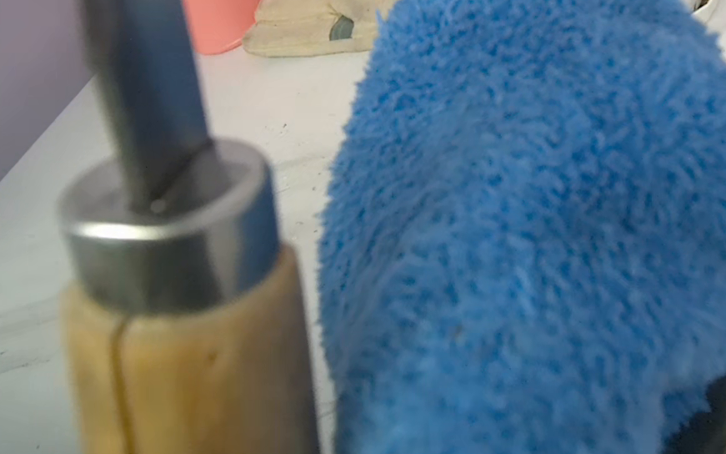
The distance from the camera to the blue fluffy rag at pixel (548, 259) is 5.7 centimeters.
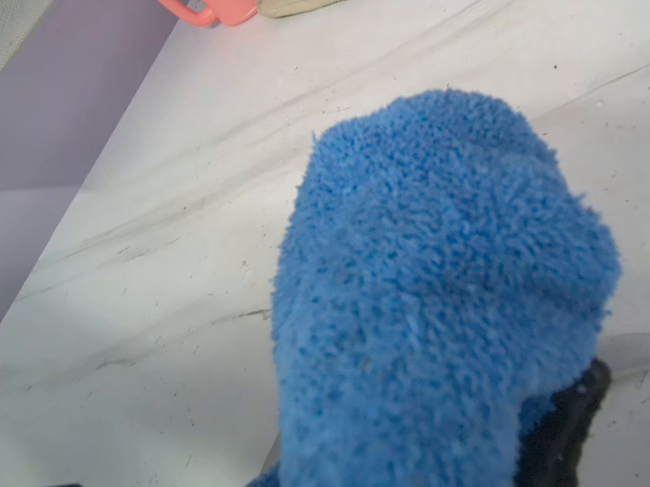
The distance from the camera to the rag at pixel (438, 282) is 6.1 centimeters.
